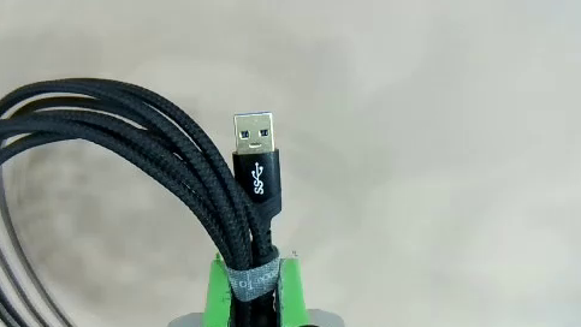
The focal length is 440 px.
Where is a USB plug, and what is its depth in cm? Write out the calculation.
Location: (258, 154)
Edge pixels: (252, 113), (261, 216)
Size in the image = sqrt((261 - 252)^2 + (216 - 113)^2) = 103 px
Real size: about 3.1 cm
Distance from the camera = focal length * real size / size in the image = 440 * 3.1 / 103 = 13.2 cm
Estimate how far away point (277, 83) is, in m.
0.185
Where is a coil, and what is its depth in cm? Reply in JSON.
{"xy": [112, 137], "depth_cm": 12.3}
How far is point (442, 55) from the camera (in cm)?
18.4
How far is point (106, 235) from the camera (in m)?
0.205
